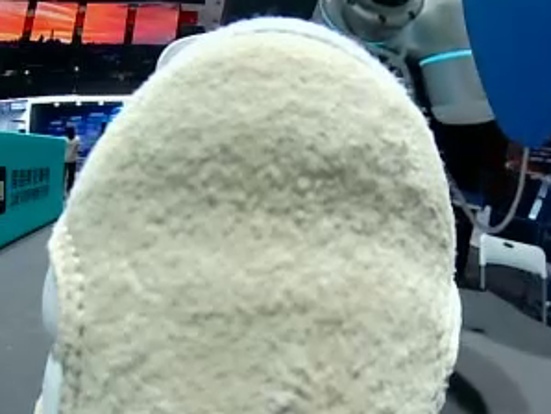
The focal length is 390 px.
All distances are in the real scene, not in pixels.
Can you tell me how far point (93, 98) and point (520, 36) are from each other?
5814 mm

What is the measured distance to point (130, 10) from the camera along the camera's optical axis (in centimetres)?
507.9

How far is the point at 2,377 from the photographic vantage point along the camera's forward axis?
144 millimetres

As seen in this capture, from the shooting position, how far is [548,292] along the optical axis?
5.711 ft

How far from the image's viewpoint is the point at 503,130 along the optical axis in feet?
0.706

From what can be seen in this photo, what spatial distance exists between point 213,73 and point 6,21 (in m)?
6.577

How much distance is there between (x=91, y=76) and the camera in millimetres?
5047

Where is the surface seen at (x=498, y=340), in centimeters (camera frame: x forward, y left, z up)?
(28.0, -19.2, -10.1)

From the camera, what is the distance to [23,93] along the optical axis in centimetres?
473.1

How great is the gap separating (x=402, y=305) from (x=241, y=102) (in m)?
0.037

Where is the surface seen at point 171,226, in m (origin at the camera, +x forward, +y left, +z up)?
(0.052, 0.014, -0.002)

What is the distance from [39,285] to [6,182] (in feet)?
0.614

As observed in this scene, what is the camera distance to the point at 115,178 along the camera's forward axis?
5.3cm

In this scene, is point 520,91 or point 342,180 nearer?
point 342,180

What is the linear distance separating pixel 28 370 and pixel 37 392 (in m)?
0.023

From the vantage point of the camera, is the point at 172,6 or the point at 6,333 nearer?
the point at 6,333

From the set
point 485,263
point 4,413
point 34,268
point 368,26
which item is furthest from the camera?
point 485,263

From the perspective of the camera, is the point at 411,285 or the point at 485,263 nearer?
the point at 411,285

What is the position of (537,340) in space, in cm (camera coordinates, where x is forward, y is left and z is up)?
(29.1, -24.9, -10.6)

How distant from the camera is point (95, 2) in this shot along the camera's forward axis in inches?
191.88

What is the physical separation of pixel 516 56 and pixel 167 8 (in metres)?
6.097

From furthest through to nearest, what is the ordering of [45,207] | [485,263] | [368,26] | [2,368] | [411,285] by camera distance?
[485,263] > [45,207] > [368,26] > [2,368] > [411,285]

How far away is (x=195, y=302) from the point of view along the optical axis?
0.049 metres
